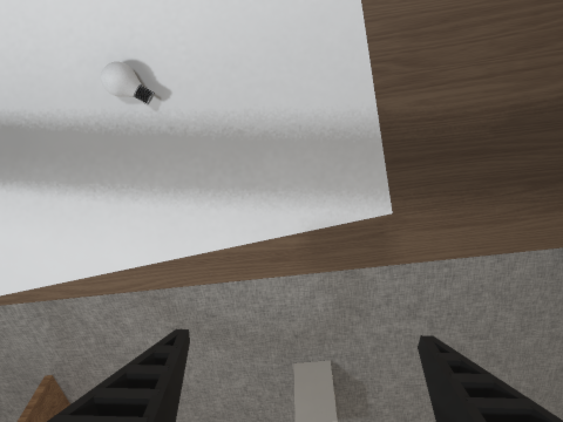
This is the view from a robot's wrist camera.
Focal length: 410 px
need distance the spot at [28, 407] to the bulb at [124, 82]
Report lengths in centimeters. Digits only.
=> 192.6
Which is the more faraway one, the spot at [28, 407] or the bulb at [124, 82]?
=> spot at [28, 407]
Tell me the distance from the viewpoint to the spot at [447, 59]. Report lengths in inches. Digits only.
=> 12.5
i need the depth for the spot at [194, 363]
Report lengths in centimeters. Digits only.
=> 180.4
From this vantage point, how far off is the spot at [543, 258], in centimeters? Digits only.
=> 150.3
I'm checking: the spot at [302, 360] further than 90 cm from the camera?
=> Yes.
